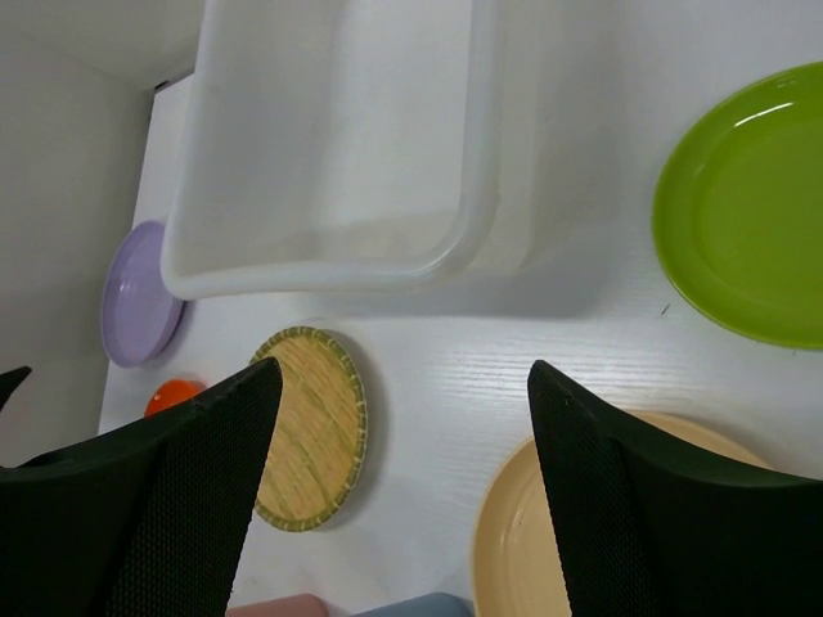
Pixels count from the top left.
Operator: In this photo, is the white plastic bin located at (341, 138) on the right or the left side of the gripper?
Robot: left
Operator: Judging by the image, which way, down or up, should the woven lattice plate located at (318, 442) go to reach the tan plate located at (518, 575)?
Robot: down
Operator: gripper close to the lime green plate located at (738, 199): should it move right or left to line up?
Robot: right
